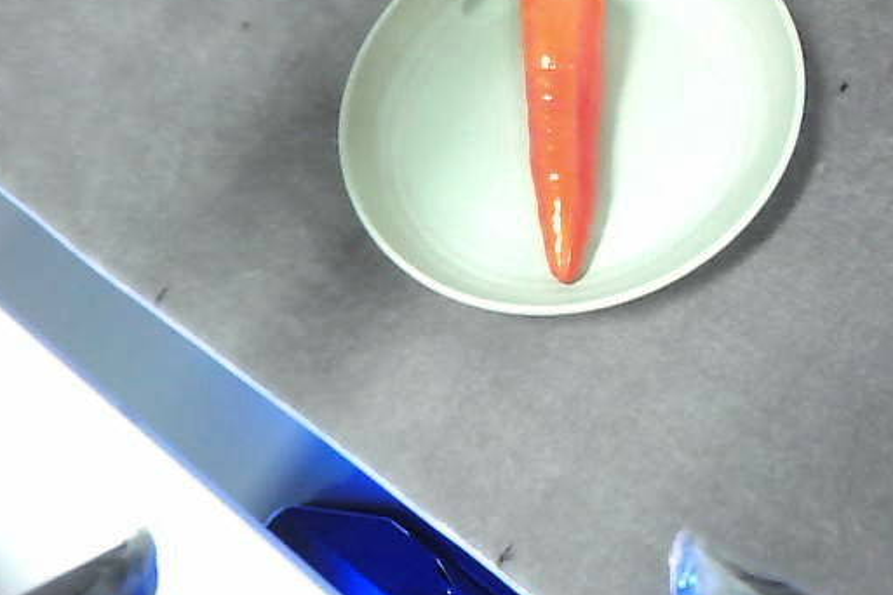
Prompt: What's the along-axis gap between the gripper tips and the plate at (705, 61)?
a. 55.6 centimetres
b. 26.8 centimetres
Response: b.

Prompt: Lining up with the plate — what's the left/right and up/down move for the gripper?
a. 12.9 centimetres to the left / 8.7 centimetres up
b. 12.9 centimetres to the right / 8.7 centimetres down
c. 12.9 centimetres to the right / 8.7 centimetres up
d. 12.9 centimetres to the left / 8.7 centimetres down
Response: c.

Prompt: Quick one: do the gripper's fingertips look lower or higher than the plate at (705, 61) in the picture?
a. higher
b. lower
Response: b.

